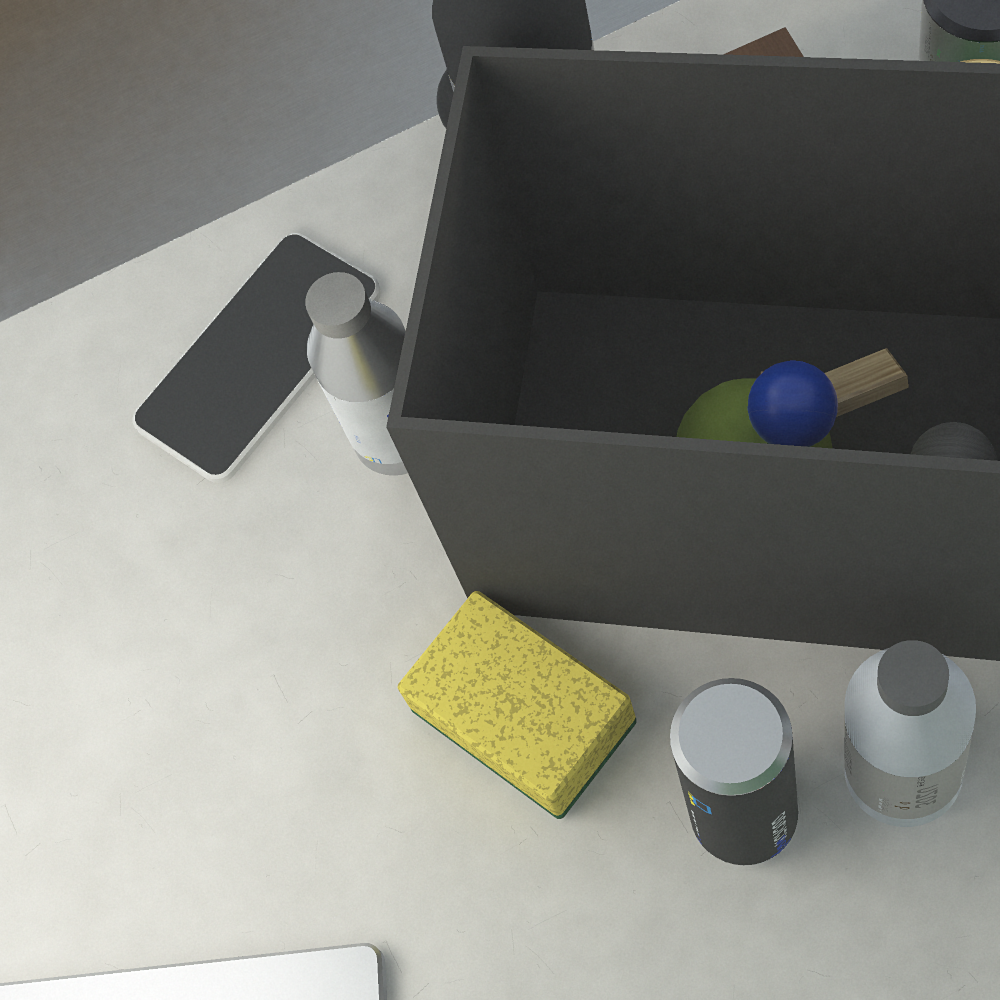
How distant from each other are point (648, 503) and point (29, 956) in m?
0.404

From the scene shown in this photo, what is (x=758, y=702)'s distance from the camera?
33.23 inches

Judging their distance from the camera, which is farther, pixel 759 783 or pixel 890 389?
pixel 890 389

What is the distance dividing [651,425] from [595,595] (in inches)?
4.79

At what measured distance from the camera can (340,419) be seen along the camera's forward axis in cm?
102.6

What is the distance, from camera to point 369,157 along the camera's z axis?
1161mm

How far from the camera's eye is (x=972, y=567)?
0.870 m

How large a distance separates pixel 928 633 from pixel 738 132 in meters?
0.261

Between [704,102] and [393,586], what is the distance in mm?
309

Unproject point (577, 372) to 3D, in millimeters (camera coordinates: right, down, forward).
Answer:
(43, -71, 1075)

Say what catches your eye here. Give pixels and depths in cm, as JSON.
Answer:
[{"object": "ball", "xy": [792, 404], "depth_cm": 90.7}, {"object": "phone", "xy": [243, 364], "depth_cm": 110.5}]

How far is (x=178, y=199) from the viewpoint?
6.938 ft

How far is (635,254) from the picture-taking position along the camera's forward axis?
1.046 metres

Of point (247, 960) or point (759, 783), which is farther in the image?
point (247, 960)

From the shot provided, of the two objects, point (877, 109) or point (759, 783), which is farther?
point (877, 109)

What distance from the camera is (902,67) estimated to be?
2.838 ft

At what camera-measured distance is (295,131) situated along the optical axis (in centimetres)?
212.7

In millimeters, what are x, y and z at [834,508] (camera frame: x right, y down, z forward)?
(144, 4, 835)
